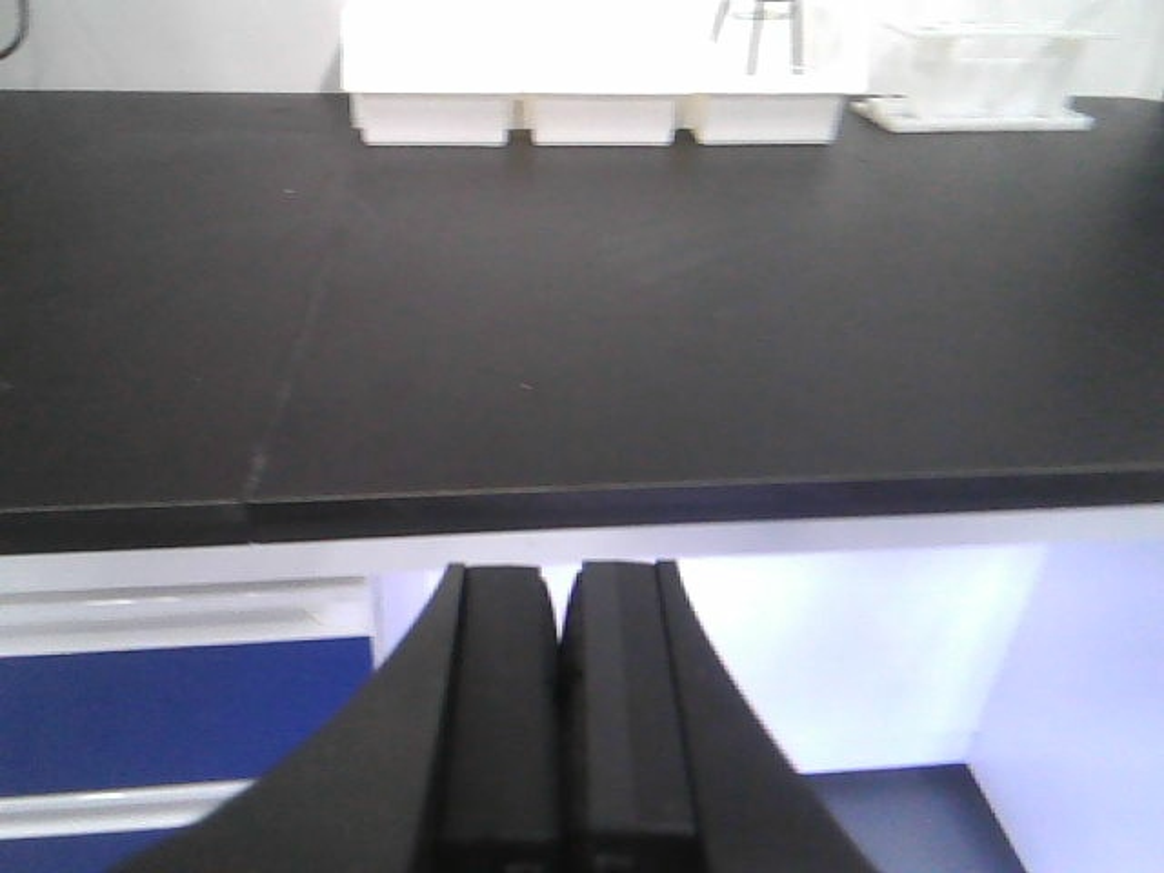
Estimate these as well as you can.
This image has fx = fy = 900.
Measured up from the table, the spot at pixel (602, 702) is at 16 cm.
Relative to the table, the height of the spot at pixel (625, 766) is 17 cm.
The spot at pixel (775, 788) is 17 cm above the table.
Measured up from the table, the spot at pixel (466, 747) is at 16 cm.
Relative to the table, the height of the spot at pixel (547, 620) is 16 cm.
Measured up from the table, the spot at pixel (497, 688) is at 16 cm.
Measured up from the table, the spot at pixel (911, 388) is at 0 cm.
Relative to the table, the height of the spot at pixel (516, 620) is 16 cm.
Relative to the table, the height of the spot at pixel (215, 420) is 0 cm.
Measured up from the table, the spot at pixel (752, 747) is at 17 cm.
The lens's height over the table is 24 cm.
